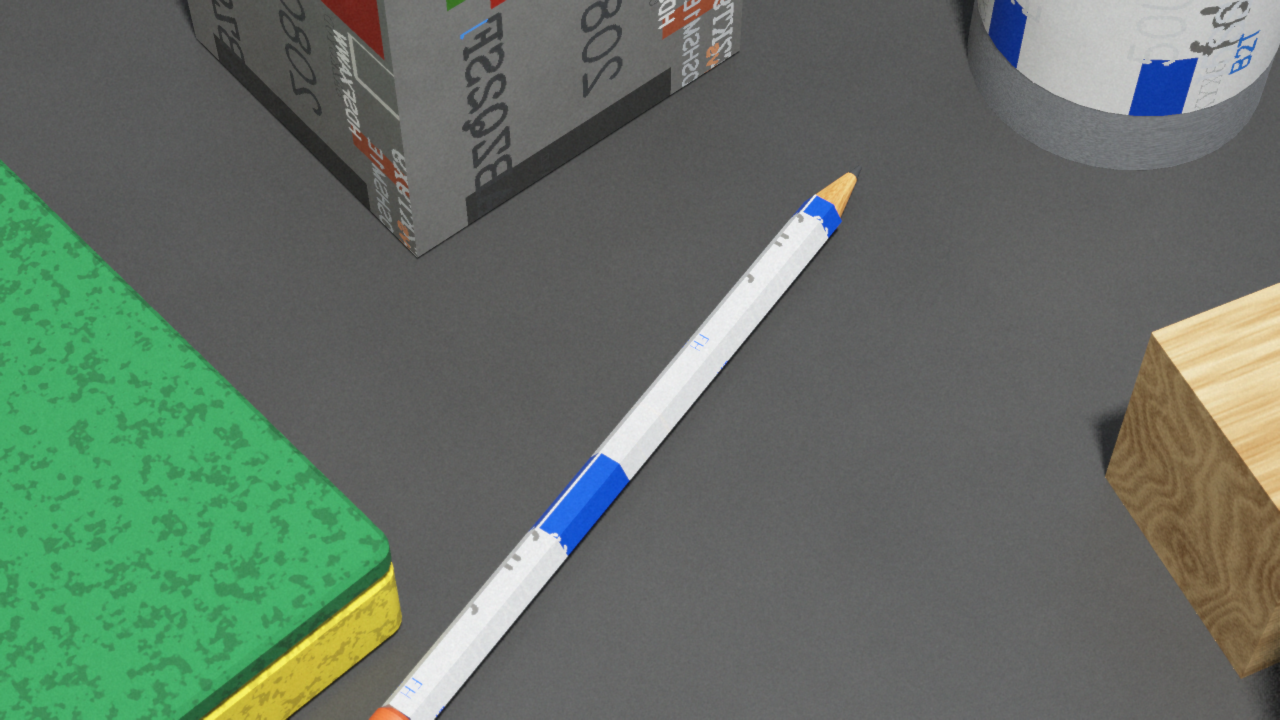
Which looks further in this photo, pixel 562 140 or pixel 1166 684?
pixel 562 140

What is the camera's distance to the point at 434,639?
0.352 metres

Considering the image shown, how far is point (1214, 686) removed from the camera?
347 mm

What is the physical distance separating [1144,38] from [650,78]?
8.9 cm

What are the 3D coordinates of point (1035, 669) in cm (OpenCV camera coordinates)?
(6.2, 4.9, 34.9)

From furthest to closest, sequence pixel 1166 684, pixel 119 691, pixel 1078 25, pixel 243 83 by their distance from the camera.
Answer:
pixel 243 83, pixel 1078 25, pixel 1166 684, pixel 119 691

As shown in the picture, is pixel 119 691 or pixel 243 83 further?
pixel 243 83

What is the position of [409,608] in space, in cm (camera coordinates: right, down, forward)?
(-3.7, 4.0, 35.5)

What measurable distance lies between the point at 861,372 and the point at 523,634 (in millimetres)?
76

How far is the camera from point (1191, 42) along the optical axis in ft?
1.247

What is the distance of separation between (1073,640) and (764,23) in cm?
14.1

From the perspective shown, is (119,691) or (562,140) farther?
(562,140)

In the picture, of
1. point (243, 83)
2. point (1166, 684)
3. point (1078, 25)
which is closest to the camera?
point (1166, 684)

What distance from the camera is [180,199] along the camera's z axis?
0.403 m

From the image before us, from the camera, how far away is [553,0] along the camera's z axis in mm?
372

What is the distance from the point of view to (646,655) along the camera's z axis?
350mm

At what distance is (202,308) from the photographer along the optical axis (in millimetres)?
389

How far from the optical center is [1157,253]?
397mm

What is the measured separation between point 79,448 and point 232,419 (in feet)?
0.077

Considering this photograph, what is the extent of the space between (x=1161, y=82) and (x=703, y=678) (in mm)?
133

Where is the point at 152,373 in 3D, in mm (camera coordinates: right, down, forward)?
(-77, 2, 351)

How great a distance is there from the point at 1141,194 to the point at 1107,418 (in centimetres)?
5.0

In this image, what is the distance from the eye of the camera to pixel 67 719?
1.037 ft
